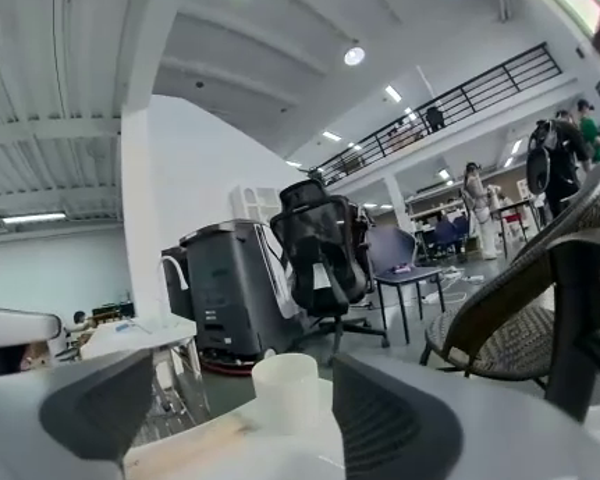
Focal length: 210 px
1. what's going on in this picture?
a gripper is reaching toward a white cup on a table in a big, bright workspace with chairs, a large dark grey machine and an upper level behind a railing.
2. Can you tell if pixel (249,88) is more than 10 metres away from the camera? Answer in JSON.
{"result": false}
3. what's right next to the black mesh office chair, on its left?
a big dark grey machine is just to the left of the chair.
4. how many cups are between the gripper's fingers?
there's one cup between them.
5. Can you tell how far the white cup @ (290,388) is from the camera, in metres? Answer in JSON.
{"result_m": 0.22}
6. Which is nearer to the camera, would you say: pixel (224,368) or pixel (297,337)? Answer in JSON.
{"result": "pixel (224,368)"}
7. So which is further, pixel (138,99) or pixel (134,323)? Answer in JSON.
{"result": "pixel (138,99)"}
